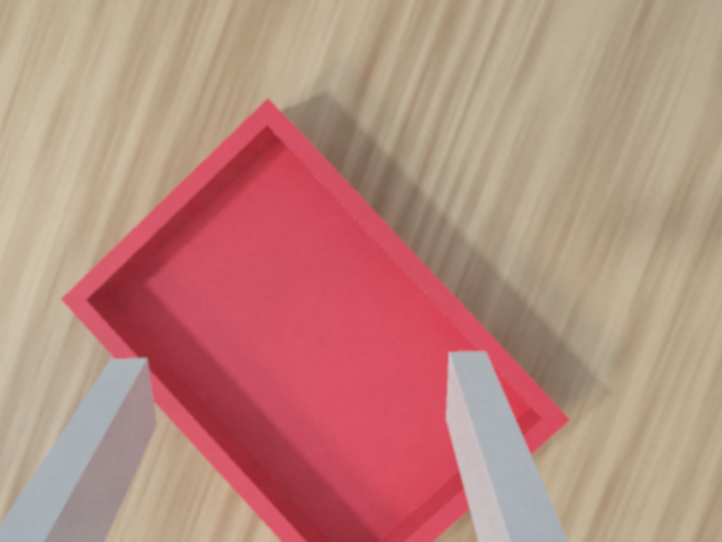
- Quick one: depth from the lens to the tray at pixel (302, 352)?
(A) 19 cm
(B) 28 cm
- (B) 28 cm
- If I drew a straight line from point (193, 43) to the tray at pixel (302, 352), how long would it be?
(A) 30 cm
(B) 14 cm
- (B) 14 cm
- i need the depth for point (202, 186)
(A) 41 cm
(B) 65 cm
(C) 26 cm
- (C) 26 cm
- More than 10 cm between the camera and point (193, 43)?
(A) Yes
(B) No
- (A) Yes
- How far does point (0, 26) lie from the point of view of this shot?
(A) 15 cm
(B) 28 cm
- (B) 28 cm
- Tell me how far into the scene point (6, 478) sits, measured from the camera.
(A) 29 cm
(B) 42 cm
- (A) 29 cm
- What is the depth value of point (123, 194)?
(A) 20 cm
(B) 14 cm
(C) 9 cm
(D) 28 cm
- (D) 28 cm
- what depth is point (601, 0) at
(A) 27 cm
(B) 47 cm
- (A) 27 cm
